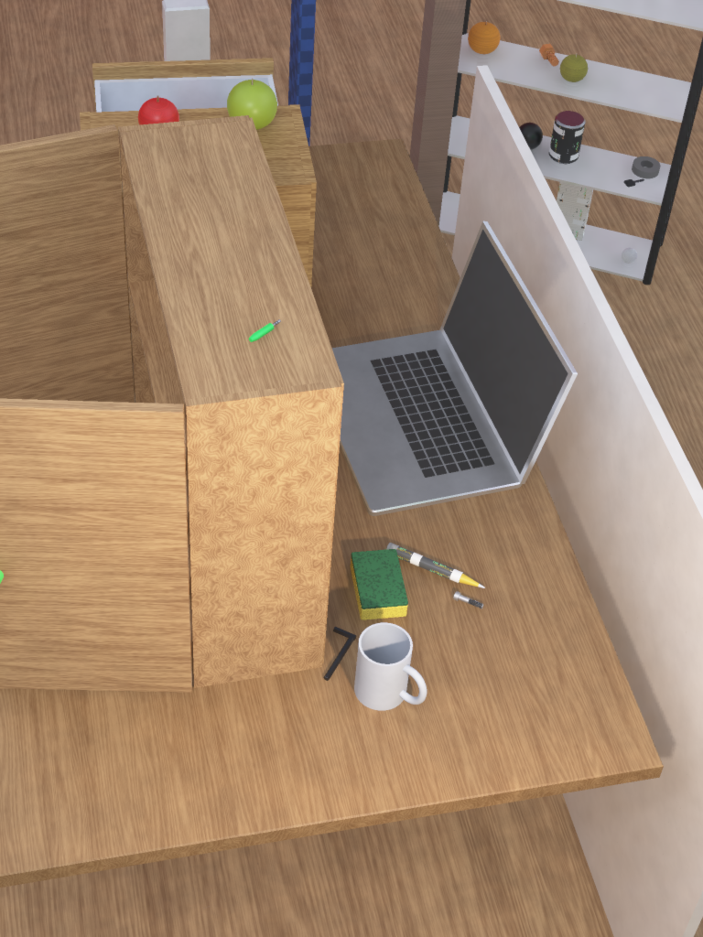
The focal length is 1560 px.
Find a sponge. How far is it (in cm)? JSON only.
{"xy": [378, 584], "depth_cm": 213.1}
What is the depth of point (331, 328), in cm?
253.7
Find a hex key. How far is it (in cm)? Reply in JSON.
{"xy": [341, 652], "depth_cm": 207.5}
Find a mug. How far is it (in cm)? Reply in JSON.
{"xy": [385, 679], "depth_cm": 197.4}
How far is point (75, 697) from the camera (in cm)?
201.1
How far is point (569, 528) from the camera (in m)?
2.65
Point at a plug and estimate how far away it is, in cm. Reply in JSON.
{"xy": [263, 331], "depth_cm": 174.1}
